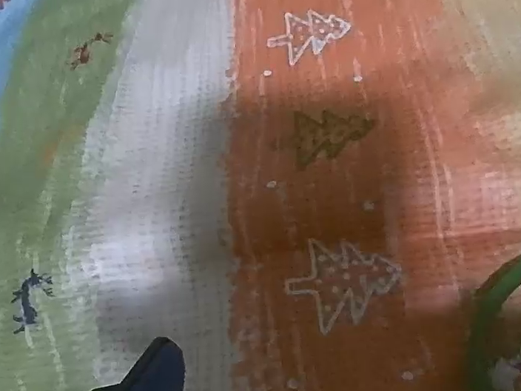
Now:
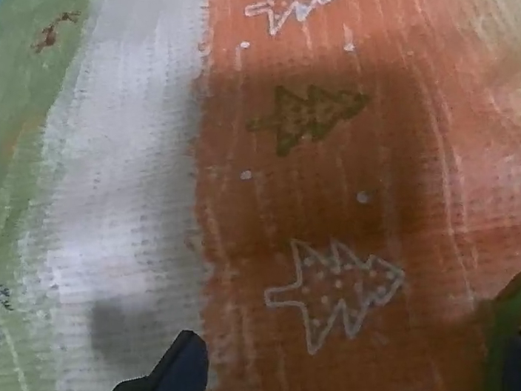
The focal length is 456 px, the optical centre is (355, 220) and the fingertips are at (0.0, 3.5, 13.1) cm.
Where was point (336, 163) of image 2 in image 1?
[346, 177]
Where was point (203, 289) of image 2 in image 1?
[232, 279]
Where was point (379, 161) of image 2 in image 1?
[382, 175]
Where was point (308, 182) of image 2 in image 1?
[323, 192]
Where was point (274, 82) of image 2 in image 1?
[293, 107]
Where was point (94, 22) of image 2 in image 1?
[128, 44]
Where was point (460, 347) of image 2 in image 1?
[447, 330]
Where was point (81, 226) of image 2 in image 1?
[123, 224]
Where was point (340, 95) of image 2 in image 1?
[349, 119]
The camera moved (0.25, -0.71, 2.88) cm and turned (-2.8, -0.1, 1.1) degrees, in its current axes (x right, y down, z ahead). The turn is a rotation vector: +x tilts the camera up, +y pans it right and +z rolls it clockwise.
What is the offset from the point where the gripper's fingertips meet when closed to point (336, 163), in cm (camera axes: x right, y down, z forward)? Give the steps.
Match in image 1: (346, 177)
Lens distortion: small
Without the rotation = (346, 177) rotated by (2.8, 0.1, -1.1) degrees = (346, 155)
Shift in x = 346 - 336 = 10 px
Pixels from centre = 346 - 355 = -9 px
Depth = (focal length · move right - pixels from centre · move ahead) / shift = (456 · 0.25 - (-9) · 2.88) / 10 = (114 - (-25.92)) / 10 = 139.92 / 10 = 14.0 cm
Right of the camera = (x - centre x) · depth / focal length = (336 - 355) · 14.0 / 456 = -0.6 cm
Down from the camera = (y - centre y) · depth / focal length = (163 - 220) · 14.0 / 456 = -1.8 cm
Offset = (right, down, depth) - fingertips = (-0.6, -1.8, 14.0) - (0.0, 3.5, 13.1) = (-0.6, -5.3, 0.9) cm
Between the fingers? no
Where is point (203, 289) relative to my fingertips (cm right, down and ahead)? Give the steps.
Match in image 1: (232, 279)
Lens distortion: too large to triangulate
Depth by eye ≈ 13.7 cm
Right of the camera ≈ -4.8 cm
Down from the camera ≈ 2.2 cm
Offset = (right, down, depth) - fingertips = (-4.8, 2.2, 13.7) - (0.0, 3.5, 13.1) = (-4.8, -1.3, 0.6) cm
Between the fingers? maybe
